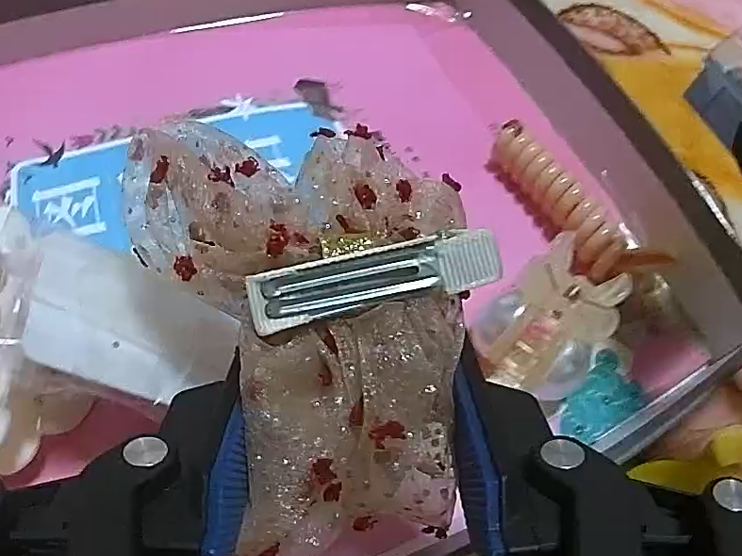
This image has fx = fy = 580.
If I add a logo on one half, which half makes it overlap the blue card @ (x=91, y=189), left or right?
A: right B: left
B: left
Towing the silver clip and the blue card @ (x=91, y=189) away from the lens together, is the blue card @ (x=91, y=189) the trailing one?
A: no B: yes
A: no
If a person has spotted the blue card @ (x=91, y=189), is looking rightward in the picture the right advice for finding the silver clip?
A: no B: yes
B: yes
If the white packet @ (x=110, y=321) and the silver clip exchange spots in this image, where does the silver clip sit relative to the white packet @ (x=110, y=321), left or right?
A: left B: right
A: left
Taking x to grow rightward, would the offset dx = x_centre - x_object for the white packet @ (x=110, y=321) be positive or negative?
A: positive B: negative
A: positive
